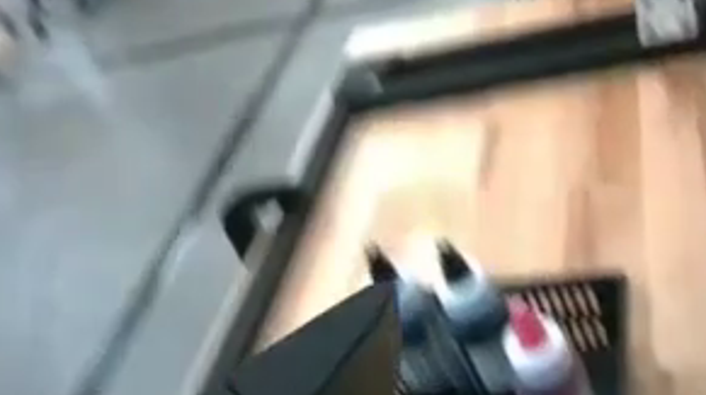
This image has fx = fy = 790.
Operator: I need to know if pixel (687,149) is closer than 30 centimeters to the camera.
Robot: no
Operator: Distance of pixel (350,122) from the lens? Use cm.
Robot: 77.0 centimeters
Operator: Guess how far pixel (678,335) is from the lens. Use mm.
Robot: 434 millimeters
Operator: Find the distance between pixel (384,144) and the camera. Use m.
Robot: 0.720 meters
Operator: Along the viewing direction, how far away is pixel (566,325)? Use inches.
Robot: 17.5 inches
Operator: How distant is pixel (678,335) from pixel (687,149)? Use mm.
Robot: 176 millimeters
